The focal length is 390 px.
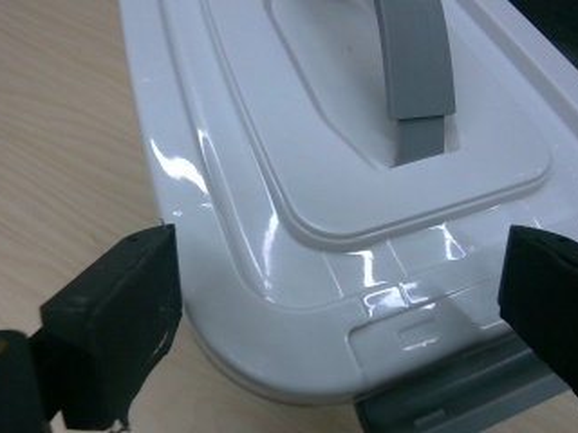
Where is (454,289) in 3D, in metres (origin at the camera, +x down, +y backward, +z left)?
(0.020, -0.106, -0.046)

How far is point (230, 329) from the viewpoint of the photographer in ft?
0.321

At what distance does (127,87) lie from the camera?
334mm

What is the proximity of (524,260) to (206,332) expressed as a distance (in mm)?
76

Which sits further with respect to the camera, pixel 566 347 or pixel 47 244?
pixel 47 244

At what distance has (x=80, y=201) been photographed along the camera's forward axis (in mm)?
278

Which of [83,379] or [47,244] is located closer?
[83,379]

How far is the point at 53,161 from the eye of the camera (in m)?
0.295

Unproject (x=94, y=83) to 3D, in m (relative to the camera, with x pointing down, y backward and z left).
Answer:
(-0.112, -0.336, 0.163)

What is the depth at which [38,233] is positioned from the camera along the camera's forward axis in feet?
0.868

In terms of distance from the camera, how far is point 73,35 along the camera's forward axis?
1.208 ft

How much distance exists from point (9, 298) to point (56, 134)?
0.131 meters

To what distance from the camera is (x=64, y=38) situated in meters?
0.365

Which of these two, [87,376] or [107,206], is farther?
[107,206]

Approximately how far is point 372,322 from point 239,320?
3.4 cm

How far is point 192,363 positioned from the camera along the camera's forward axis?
0.224 m
